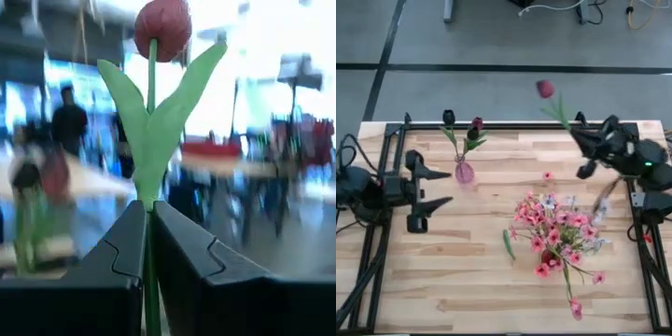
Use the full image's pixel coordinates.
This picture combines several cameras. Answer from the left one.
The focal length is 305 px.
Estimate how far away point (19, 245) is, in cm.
37.4
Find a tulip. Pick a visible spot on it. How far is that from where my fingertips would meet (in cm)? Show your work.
Where the fingertips would meet: at (155, 217), depth ≈ 10.9 cm
Tulip: at (163, 29), depth ≈ 13.4 cm
Forward = object depth - fingertip depth = 13.4 - 10.9 = 2.5 cm
Right of the fingertips ≈ 0.6 cm
Down from the fingertips ≈ -7.9 cm
Straight-line distance = √(forward² + right² + down²) = √(2.5² + 0.6² + (-7.9)²) = 8.3 cm
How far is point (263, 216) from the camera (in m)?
3.52
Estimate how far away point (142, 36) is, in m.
0.14
